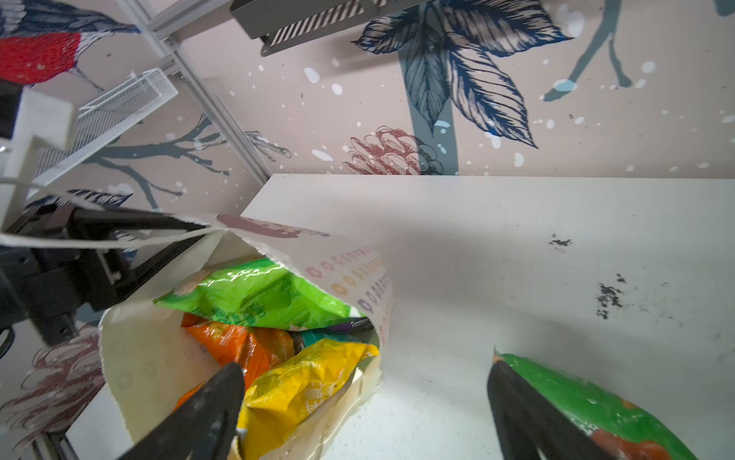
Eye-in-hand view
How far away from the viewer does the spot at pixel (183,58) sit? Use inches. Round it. Roughly 25 inches.
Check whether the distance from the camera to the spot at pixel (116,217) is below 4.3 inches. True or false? False.
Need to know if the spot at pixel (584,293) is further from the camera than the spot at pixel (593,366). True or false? True.
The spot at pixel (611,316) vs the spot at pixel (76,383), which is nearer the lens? The spot at pixel (611,316).
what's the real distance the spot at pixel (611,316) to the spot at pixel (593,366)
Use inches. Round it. Roughly 3 inches.
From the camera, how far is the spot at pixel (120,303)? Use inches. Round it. Roughly 8 inches.
